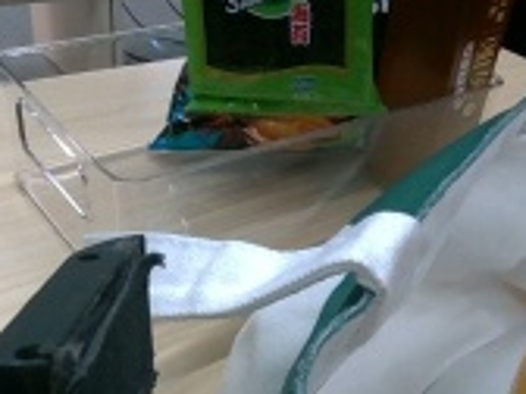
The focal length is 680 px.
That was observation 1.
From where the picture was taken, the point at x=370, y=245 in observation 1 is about fifteen centimetres away.
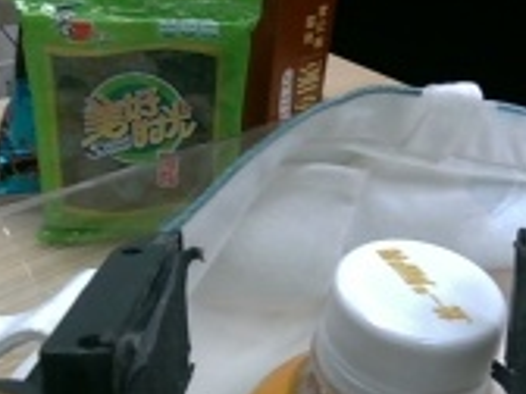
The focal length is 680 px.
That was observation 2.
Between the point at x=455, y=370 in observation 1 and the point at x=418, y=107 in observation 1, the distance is fifteen centimetres.
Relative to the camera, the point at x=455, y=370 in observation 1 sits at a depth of thirty centimetres.
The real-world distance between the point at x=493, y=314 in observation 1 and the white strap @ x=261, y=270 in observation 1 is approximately nineteen centimetres.
